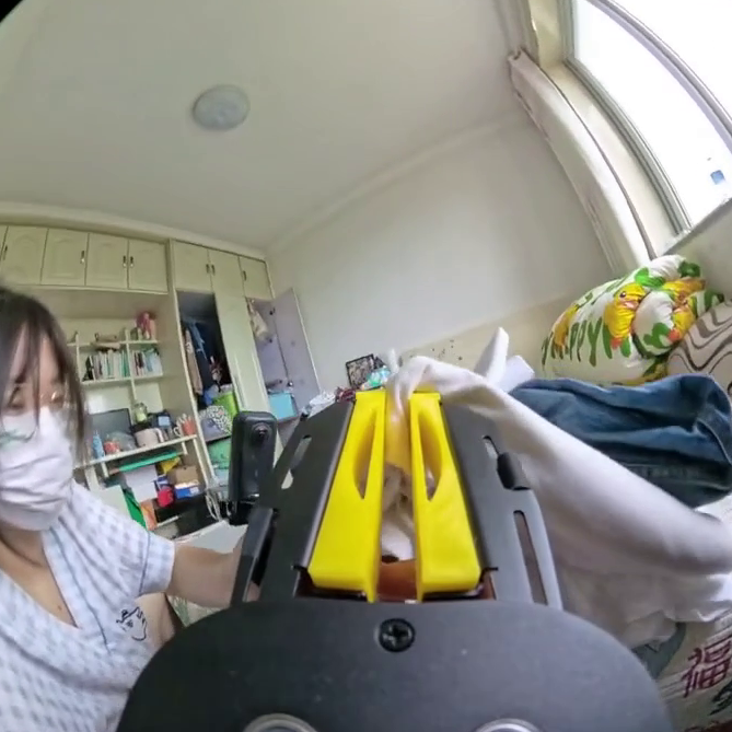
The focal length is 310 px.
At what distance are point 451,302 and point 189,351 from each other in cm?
256.4

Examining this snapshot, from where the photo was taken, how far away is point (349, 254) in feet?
10.648

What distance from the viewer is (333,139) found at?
2.377 m

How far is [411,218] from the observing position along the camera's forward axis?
9.319ft

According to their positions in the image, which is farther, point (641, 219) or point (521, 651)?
point (641, 219)

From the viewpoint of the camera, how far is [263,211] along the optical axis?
3156mm

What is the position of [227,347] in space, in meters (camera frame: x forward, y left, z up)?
(3.130, 1.479, 0.217)

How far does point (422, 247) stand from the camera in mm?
2783

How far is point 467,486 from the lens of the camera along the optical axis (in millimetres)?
72

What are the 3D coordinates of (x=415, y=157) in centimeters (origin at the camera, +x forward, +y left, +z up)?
(280.4, -45.1, 218.7)

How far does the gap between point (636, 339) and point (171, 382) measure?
352.9cm

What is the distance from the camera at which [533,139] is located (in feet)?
6.977

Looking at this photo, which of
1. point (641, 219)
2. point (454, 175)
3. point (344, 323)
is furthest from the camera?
point (344, 323)

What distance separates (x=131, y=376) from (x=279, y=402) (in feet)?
5.318

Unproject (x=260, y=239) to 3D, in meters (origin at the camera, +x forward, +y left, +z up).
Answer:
(3.663, 1.344, 1.607)

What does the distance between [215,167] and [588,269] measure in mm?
3208

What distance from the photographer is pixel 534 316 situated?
2210mm

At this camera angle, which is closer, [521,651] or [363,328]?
[521,651]

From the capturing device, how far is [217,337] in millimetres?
3237

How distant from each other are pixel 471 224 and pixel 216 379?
9.543 ft

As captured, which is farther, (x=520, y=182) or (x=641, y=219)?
(x=520, y=182)

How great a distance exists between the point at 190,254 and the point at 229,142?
4.485ft

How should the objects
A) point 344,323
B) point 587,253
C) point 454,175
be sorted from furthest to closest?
point 344,323 > point 454,175 > point 587,253
